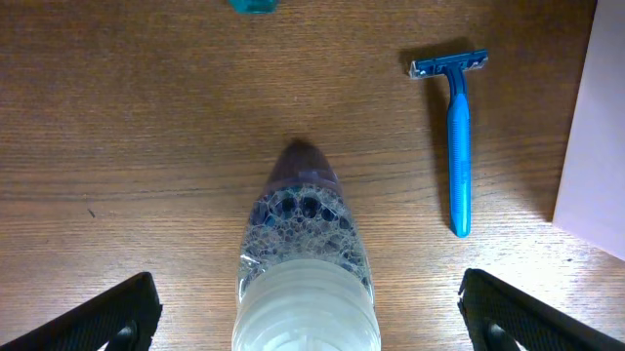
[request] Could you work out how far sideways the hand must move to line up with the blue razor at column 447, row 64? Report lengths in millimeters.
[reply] right 77mm
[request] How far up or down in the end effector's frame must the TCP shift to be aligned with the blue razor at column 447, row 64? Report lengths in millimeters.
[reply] up 50mm
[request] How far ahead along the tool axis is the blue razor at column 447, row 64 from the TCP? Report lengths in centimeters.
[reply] 11.9cm
